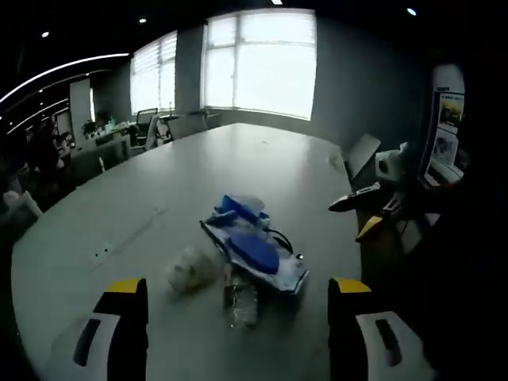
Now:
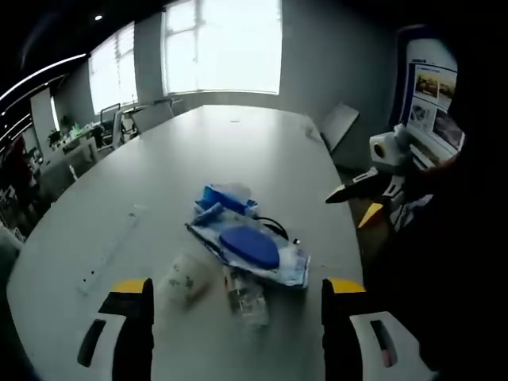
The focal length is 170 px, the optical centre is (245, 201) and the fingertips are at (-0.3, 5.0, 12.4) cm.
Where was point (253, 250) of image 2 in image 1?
[256, 254]
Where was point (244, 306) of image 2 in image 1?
[237, 302]
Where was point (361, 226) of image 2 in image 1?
[360, 237]
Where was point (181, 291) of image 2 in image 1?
[184, 278]
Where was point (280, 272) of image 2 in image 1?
[276, 277]
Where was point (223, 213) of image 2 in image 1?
[236, 220]
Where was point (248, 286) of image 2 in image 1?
[244, 284]
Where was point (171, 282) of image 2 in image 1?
[177, 268]
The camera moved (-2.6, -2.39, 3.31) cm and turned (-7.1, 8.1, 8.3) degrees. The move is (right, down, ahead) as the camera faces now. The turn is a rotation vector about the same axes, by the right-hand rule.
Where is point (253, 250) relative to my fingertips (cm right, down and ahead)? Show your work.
Match in image 1: (256, 254)
Lens distortion: small
Without the rotation = (256, 254) rotated by (7.1, -8.1, -8.3) degrees = (238, 231)
Shift in y = 231 − 250 = -19 px
Pixels from centre = 231 − 201 = 30 px
Depth = (focal length × move down − pixels from centre × move ahead) ÷ shift = (170 × (-2.39) − 30 × 3.31) ÷ (-19) = (-406.3 − 99.3) ÷ (-19) = -505.6 ÷ (-19) = 26.6 cm
Right of the camera ≈ 1.3 cm
Down from the camera ≈ 7.9 cm
From the fingertips = (right, down, depth) − fingertips = (1.3, 7.9, 26.6) − (-0.3, 5.0, 12.4) = (1.6, 2.9, 14.2) cm
Between the fingers? no
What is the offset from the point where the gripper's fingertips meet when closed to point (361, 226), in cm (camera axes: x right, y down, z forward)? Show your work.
Match in image 1: (360, 237)
Lens distortion: noticeable, but triangulation still works here
Without the rotation = (360, 237) rotated by (7.1, -8.1, -8.3) degrees = (329, 200)
Shift in x = 329 − 361 = -32 px
Pixels from centre = 329 − 245 = 84 px
Depth = (focal length × move right − pixels from centre × move ahead) ÷ shift = (170 × (-2.6) − 84 × 3.31) ÷ (-32) = (-442 − 278.04) ÷ (-32) = -720.04 ÷ (-32) = 22.5 cm
Right of the camera ≈ 18.8 cm
Down from the camera ≈ 4.0 cm
From the fingertips = (right, down, depth) − fingertips = (18.8, 4.0, 22.5) − (-0.3, 5.0, 12.4) = (19.1, -1.0, 10.1) cm
Between the fingers? no
